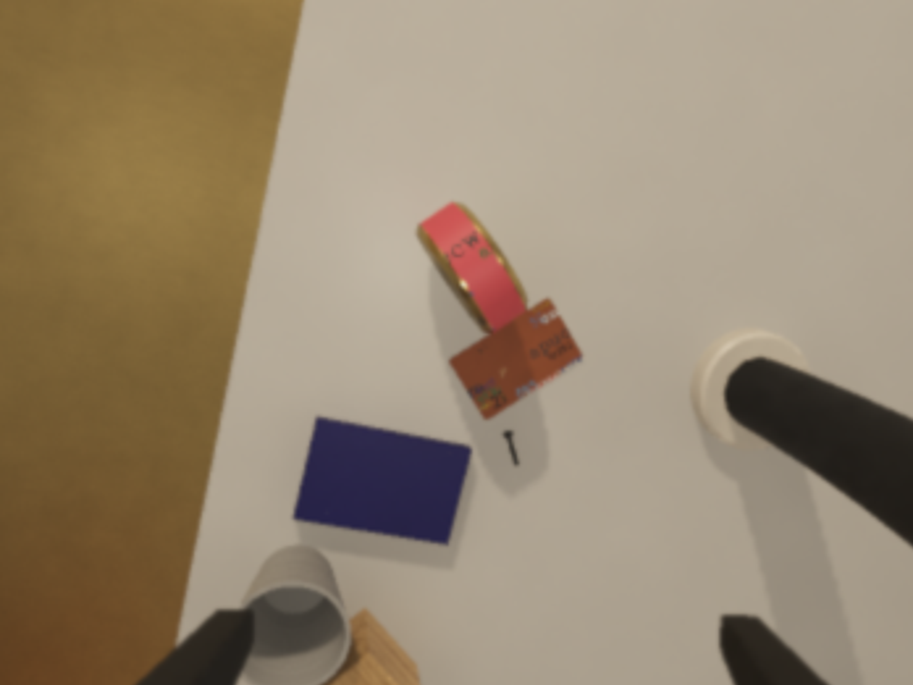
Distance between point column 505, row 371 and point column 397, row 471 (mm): 103
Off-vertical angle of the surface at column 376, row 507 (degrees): 90
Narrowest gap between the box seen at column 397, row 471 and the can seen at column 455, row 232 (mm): 91
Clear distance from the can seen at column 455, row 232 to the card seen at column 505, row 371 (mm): 25
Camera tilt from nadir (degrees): 13
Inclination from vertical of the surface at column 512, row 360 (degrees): 90
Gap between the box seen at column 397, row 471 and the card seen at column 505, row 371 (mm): 22
